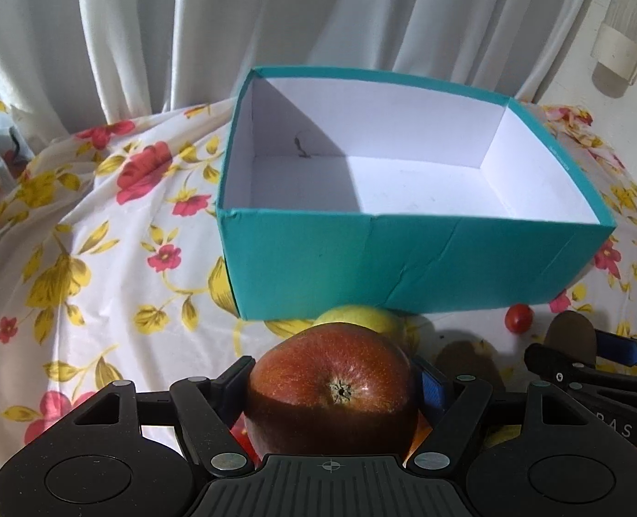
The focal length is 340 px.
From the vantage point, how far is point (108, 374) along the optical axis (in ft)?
0.681

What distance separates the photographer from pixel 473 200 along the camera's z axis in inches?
13.94

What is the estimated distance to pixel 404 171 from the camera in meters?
0.371

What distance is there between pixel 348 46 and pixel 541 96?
49.1cm

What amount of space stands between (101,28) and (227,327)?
1.216 ft

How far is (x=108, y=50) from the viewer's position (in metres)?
0.299

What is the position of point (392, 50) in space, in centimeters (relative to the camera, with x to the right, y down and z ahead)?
(11.4, -33.4, 47.0)

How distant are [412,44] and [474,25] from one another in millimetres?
119

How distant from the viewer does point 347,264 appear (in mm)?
196

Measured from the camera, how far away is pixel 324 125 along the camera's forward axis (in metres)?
0.346

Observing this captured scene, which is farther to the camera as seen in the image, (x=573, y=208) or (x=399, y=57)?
(x=399, y=57)

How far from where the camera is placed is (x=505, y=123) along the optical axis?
332 mm

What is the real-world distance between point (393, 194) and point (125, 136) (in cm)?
34.3

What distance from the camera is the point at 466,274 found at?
21.6 centimetres

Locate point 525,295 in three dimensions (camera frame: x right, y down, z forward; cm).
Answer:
(17.3, 2.9, 25.0)

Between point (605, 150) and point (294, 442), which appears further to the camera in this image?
point (605, 150)

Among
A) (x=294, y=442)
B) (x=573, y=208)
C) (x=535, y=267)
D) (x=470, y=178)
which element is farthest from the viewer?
(x=470, y=178)

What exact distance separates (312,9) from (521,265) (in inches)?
16.26

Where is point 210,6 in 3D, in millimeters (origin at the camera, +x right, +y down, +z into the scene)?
(-131, -304, 316)

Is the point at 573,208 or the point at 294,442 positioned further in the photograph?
the point at 573,208

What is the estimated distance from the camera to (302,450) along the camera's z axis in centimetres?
9.4

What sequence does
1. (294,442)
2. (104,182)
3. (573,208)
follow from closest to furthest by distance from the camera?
1. (294,442)
2. (573,208)
3. (104,182)

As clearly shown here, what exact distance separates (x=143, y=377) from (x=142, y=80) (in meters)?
0.366
